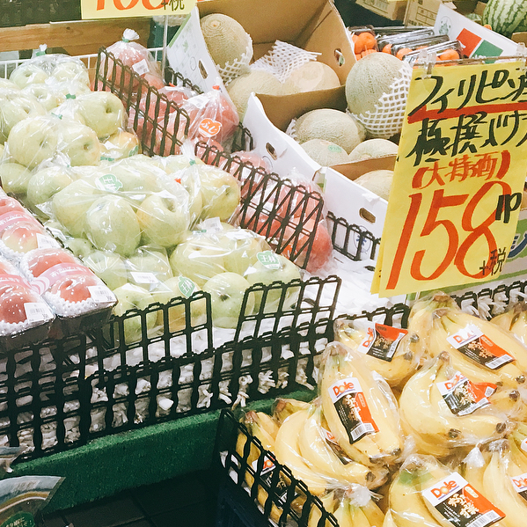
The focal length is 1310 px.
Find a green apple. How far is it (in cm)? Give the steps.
Location: (113, 224)
Opposite edges: (96, 200), (131, 252)
Span in pixels = √((131 − 96)² + (252 − 200)²) = 63 px
Physical span ≈ 9.5 cm
Distance = focal length × physical span ÷ span in pixels = 1310 × 9.5 ÷ 63 = 197.5 cm
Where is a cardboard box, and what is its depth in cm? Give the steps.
Location: (264, 32)
Opposite edges: (175, 38), (354, 53)
Span in pixels = √((354 − 175)² + (53 − 38)²) = 180 px
Physical span ≈ 37.0 cm
Distance = focal length × physical span ÷ span in pixels = 1310 × 37.0 ÷ 180 = 269.3 cm
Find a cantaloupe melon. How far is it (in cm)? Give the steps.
Location: (257, 88)
Opposite edges: (229, 94), (289, 82)
Span in pixels = √((289 − 229)² + (94 − 82)²) = 61 px
Physical span ≈ 12.2 cm
Distance = focal length × physical span ÷ span in pixels = 1310 × 12.2 ÷ 61 = 262.0 cm
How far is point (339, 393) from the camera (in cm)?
181.9
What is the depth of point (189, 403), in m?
1.927
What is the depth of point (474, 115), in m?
1.766
